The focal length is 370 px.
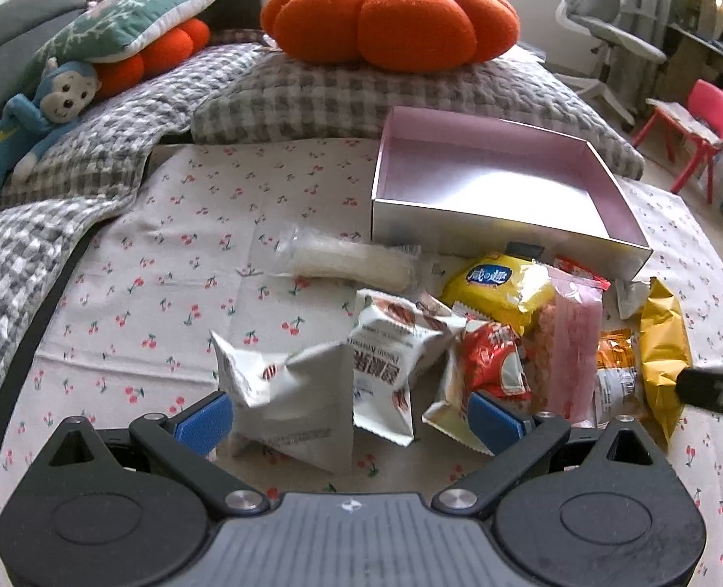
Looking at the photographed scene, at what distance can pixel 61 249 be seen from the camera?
256 millimetres

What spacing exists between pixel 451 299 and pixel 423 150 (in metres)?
0.218

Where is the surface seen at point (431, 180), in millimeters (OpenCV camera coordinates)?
(72, -116, 355)

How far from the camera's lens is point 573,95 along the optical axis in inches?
16.33

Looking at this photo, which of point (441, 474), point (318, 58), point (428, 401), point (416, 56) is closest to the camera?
point (441, 474)

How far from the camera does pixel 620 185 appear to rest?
381 mm

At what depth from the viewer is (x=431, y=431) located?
203 millimetres

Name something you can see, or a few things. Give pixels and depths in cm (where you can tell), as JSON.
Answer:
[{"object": "white pecan pack", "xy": [392, 362], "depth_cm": 19.1}, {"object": "clear-wrapped white roll", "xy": [347, 265]}, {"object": "white foil pack", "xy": [294, 396], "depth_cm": 17.1}, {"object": "blue monkey toy", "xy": [35, 119]}, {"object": "empty pink-lined silver box", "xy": [499, 192], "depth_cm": 34.7}, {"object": "red pack", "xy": [491, 362], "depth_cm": 16.9}]

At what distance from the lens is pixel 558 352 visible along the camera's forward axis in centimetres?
18.0

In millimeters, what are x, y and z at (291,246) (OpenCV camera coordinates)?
(-55, -37, 282)

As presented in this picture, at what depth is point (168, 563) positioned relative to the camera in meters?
0.037

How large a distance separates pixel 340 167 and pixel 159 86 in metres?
0.372

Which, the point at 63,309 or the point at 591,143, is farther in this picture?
the point at 591,143

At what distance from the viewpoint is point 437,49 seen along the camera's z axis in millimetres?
341

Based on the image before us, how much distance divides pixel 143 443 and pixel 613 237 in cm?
39.9

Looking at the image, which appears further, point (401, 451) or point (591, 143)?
point (591, 143)

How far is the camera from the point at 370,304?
0.690ft

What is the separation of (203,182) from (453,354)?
330 millimetres
